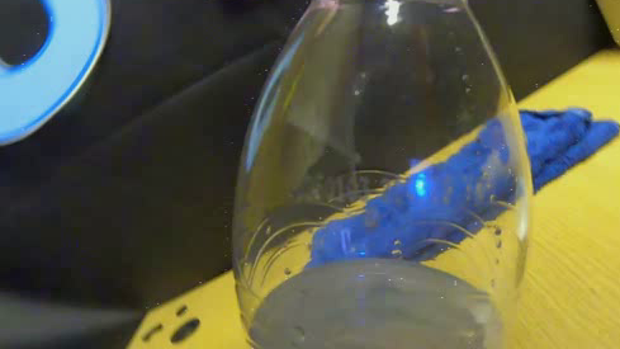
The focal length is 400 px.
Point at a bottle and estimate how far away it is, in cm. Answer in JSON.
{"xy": [384, 185], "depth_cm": 7.2}
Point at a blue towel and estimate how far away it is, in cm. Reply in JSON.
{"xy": [430, 208], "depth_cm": 7.2}
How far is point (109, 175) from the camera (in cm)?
41.0
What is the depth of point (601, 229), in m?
0.250
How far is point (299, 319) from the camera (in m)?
0.074
